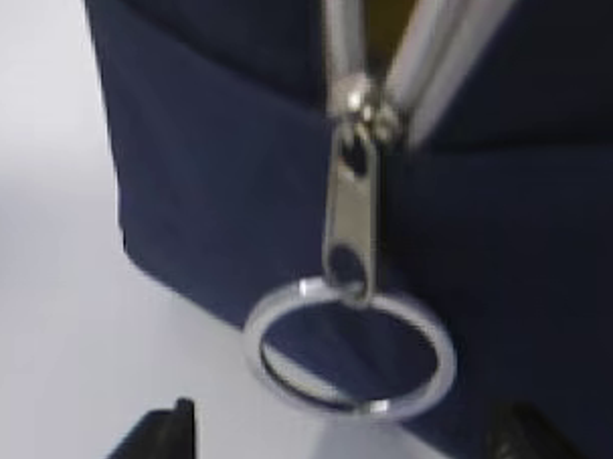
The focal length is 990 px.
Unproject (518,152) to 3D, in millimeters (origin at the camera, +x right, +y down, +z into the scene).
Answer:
(24, -9, 113)

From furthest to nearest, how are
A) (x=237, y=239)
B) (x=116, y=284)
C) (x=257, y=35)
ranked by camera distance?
(x=116, y=284) → (x=237, y=239) → (x=257, y=35)

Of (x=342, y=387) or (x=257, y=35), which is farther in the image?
(x=342, y=387)

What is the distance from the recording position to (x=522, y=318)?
134 mm

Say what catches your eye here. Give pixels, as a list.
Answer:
- ring (444,344)

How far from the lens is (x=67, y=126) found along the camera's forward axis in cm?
25.9

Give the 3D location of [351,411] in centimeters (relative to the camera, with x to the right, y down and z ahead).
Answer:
(0.8, 3.3, 17.8)

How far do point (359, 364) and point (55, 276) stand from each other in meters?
0.092

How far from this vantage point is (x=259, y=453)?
192mm

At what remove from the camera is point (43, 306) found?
222 mm

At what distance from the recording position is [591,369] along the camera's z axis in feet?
0.450

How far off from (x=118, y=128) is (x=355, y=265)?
50 mm

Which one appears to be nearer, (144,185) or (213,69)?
(213,69)

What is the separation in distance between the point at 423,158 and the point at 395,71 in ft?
0.038

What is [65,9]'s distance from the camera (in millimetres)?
291

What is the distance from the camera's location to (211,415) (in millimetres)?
199

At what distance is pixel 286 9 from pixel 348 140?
17 millimetres

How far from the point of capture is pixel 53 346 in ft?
0.703
